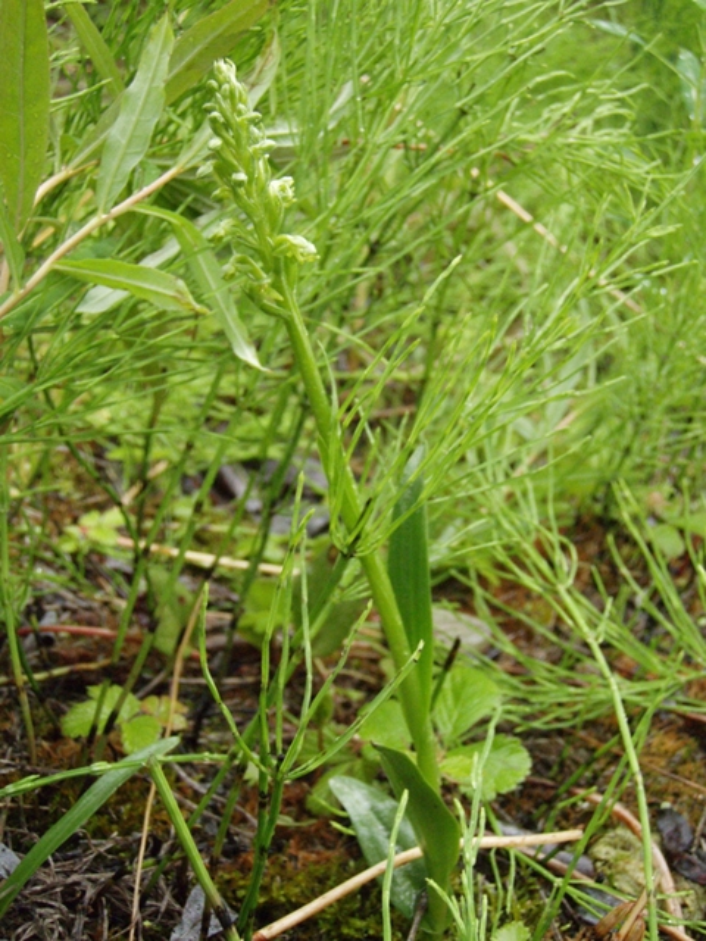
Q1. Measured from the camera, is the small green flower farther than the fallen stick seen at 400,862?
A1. No.

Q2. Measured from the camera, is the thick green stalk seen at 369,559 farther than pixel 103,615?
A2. No.

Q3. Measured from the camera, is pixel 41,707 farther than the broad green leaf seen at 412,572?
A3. Yes.

